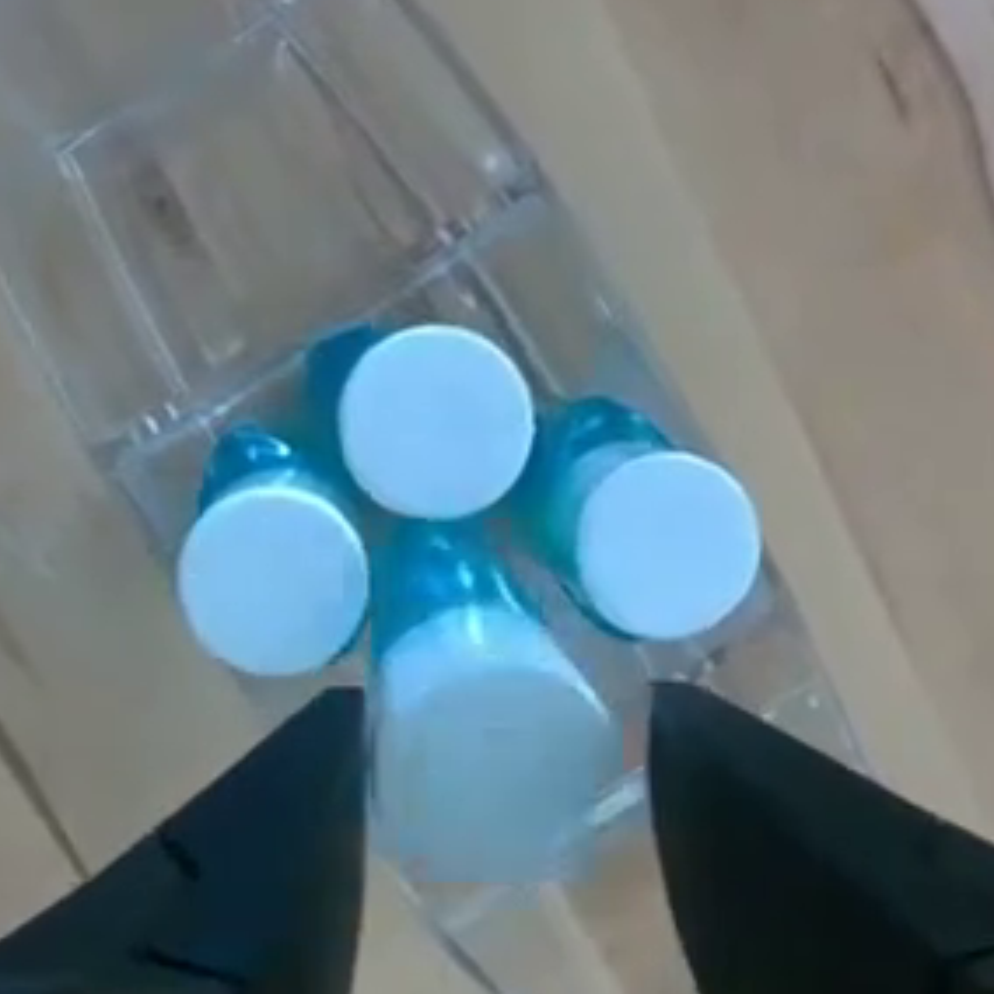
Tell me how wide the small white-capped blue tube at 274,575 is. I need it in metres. approximately 0.021 m
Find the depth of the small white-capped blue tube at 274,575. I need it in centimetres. approximately 13.3 cm
